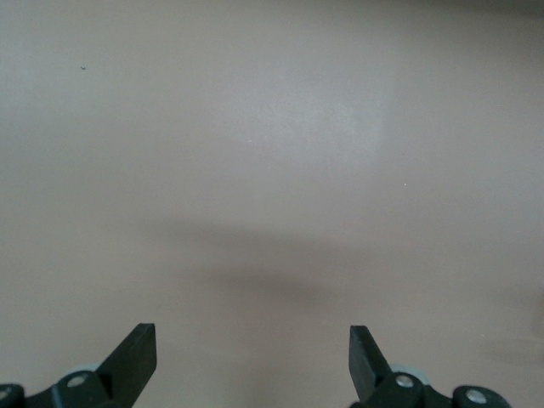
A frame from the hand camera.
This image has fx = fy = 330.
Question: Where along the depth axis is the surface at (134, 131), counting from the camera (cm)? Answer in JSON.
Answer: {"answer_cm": 56.7}

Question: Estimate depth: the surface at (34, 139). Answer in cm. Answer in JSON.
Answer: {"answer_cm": 57.6}

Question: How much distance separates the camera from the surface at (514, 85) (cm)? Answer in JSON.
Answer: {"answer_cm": 53.0}

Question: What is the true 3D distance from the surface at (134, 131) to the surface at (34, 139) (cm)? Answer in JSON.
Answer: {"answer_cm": 18.3}

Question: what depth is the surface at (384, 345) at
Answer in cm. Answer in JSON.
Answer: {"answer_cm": 59.5}

